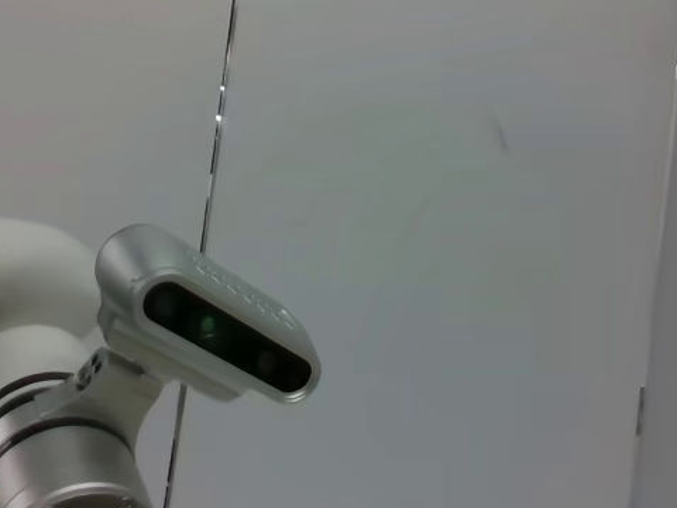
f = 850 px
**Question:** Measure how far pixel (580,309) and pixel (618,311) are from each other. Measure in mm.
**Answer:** roughly 37 millimetres

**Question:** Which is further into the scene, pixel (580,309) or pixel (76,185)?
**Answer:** pixel (580,309)

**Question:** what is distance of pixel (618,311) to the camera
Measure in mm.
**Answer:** roughly 753 millimetres

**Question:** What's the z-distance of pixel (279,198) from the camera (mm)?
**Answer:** roughly 677 millimetres

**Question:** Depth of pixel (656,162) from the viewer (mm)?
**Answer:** roughly 763 millimetres

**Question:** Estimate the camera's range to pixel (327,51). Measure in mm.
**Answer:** roughly 688 millimetres

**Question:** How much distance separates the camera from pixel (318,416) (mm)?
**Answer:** roughly 685 millimetres

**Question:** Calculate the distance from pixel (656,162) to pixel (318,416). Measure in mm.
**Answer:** roughly 377 millimetres

